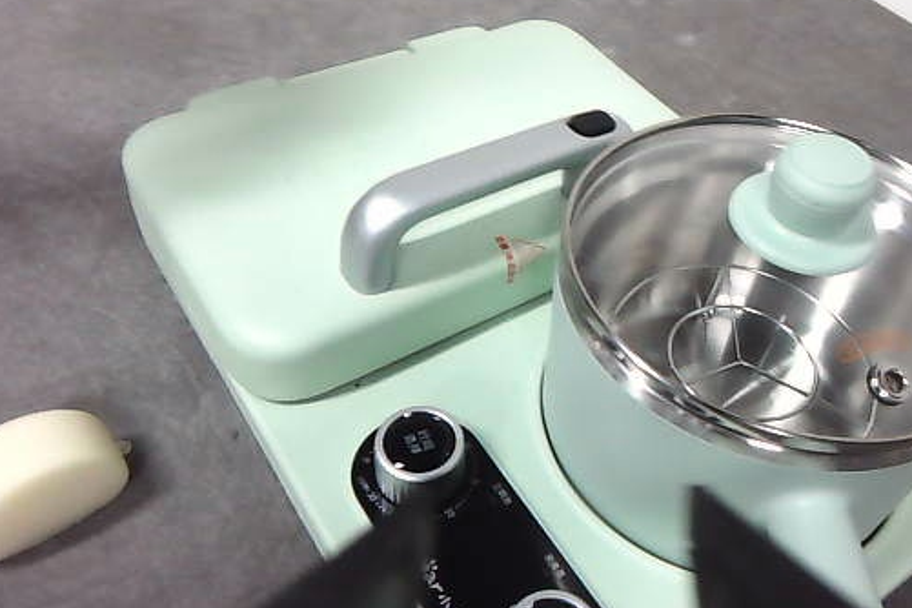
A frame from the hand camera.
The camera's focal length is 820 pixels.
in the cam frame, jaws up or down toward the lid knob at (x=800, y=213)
up
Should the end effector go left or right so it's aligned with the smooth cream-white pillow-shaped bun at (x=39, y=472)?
left
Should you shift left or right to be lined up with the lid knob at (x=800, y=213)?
right
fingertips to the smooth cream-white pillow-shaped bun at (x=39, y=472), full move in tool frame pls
left by 19.9cm, down by 9.7cm and forward by 16.9cm
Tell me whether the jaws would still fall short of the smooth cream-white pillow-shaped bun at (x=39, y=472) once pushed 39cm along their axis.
no
